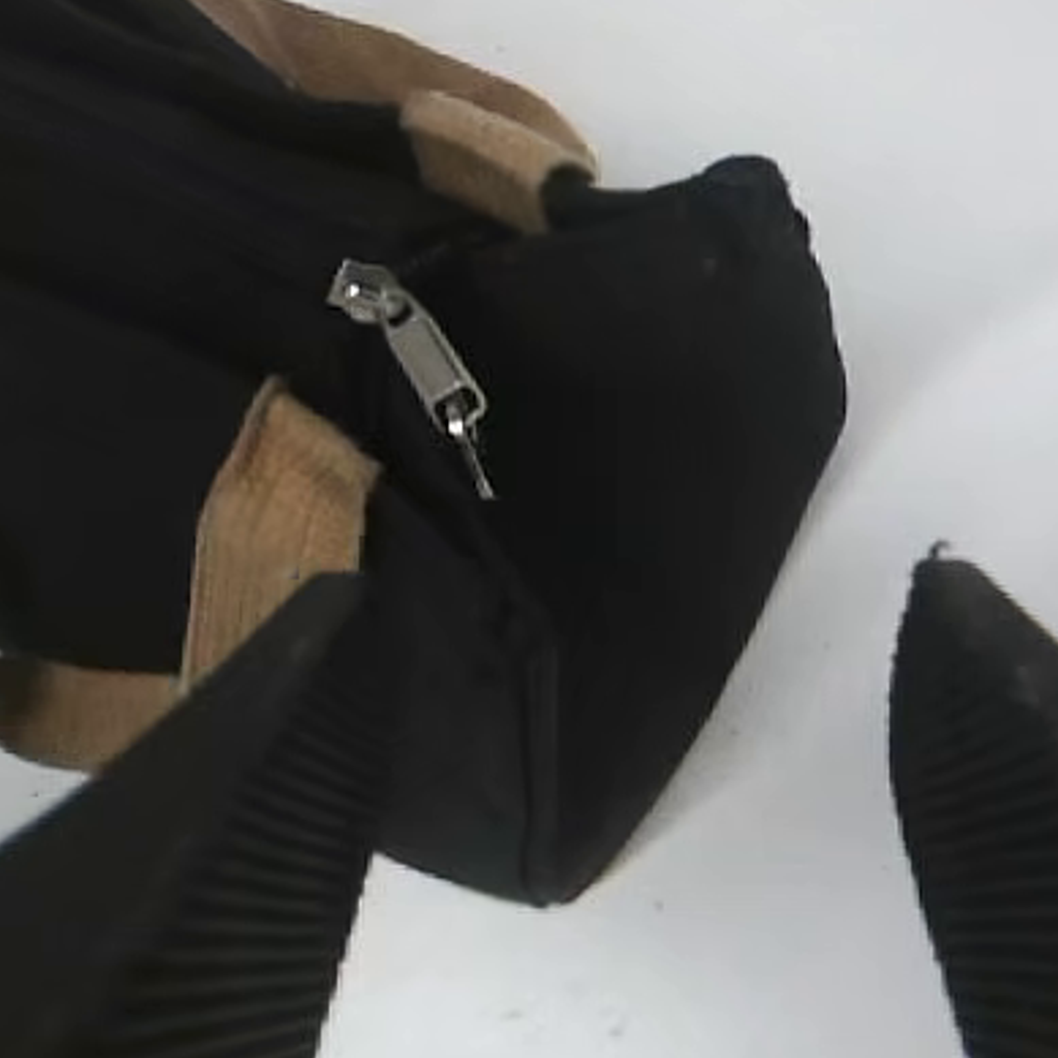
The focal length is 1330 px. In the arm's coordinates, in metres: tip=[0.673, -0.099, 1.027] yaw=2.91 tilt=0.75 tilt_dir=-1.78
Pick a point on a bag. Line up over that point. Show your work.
Bag: at (197, 297)
Spot straight below the gripper: (646, 782)
Offset right in the picture ≈ -0.104 m
Offset up in the picture ≈ 0.109 m
Picture right, in the arm's axes = (cos(yaw), sin(yaw)) = (cos(2.91), sin(2.91)) = (-0.973, 0.230)
Picture up, in the arm's axes = (-sin(yaw), cos(yaw)) = (-0.230, -0.973)
Move = offset right * picture right + offset up * picture up = -0.104 * (-0.973, 0.230) + 0.109 * (-0.230, -0.973) = (0.076, -0.130) m
Goal = tip + move = (0.673, -0.099) + (0.076, -0.130) = (0.749, -0.229) m
Distance to move = sqrt(0.076^2 + (-0.130)^2) = 0.151 m
Lined up before the move (within 0.02 m)? 0.151 >= 0.02, so no
